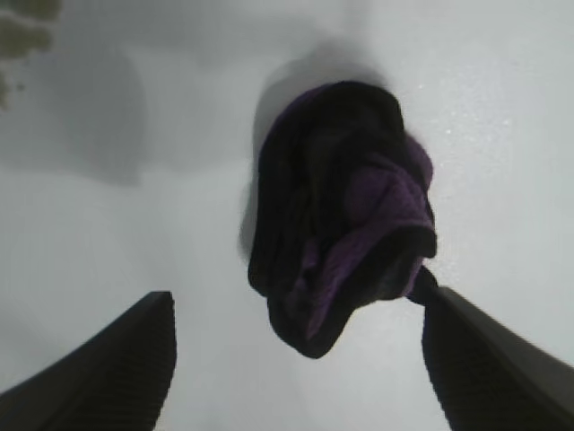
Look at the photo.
**Question:** Looking at this photo, would you say pixel (269,188) is nearer to the camera than pixel (198,235)? (Y/N)
**Answer:** Y.

**Question:** How much distance separates the camera from pixel (88,389), in inches? Digits only.
**Answer:** 3.0

**Question:** farther from camera: pixel (133,415) or pixel (149,154)?
**Answer:** pixel (149,154)

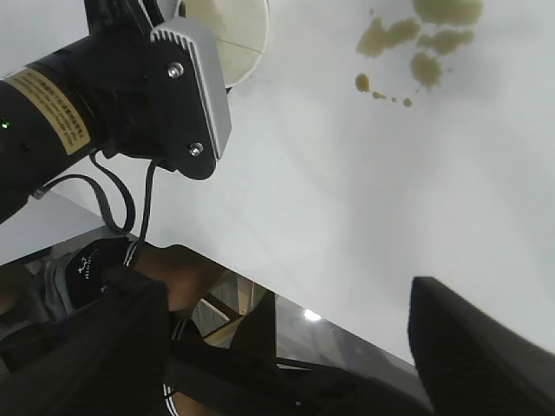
**Question:** Looking at this photo, would you say pixel (515,282) is nearer to the camera than pixel (443,334)? (Y/N)
**Answer:** N.

**Question:** How much distance separates the camera from pixel (375,311), in inches? Digits only.
**Answer:** 14.3

**Question:** farther from camera: pixel (252,196) or pixel (463,276)?
**Answer:** pixel (252,196)

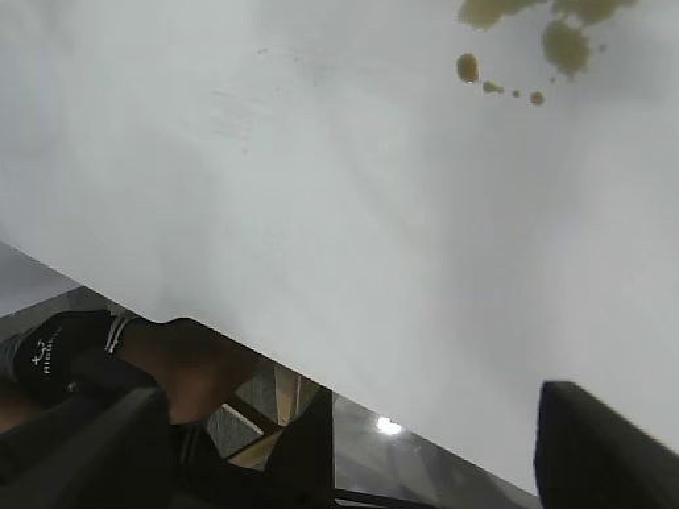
**Question:** Looking at this photo, would you say pixel (140,452) is nearer to the camera than pixel (286,309)? (Y/N)
**Answer:** Y.

**Question:** How much distance separates the camera from pixel (335,249), in inches? Digits only.
**Answer:** 15.4

**Question:** farther from camera: pixel (626,20) or pixel (96,32)?
**Answer:** pixel (96,32)

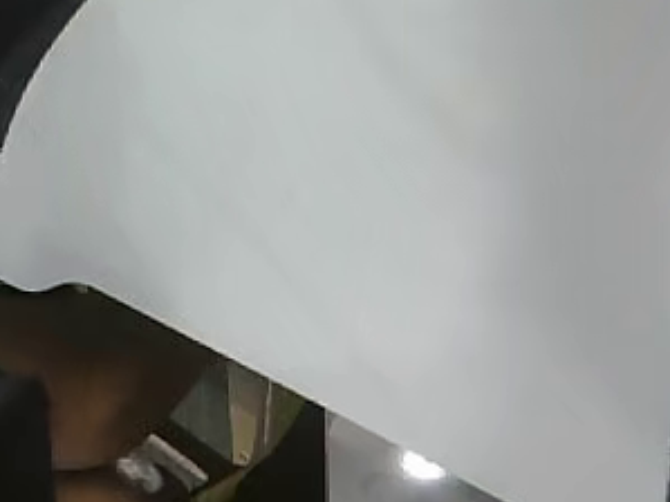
**Question:** Looking at this photo, would you say pixel (644,88) is nearer to the camera than pixel (205,63)? (Y/N)
**Answer:** Y.

**Question:** How much distance separates the camera from pixel (391,66), in inches? Digits only.
**Answer:** 14.2

**Question:** farther from camera: pixel (131,133) or pixel (561,272)?
**Answer:** pixel (131,133)

